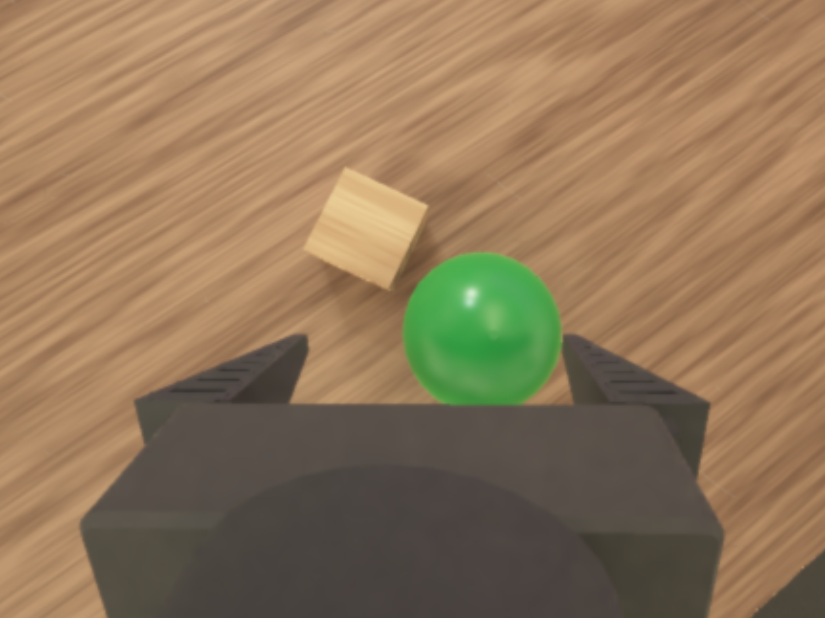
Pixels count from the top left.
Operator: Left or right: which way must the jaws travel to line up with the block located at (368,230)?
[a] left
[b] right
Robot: a
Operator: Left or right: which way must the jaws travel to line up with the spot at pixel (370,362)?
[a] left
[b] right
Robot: a
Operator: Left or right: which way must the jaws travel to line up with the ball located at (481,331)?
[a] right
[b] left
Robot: a
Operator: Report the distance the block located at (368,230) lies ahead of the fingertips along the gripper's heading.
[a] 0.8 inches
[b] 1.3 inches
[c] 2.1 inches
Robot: b
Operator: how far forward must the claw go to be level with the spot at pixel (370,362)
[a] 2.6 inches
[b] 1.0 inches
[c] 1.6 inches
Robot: c
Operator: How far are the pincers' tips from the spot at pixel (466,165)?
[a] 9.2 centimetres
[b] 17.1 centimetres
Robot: a
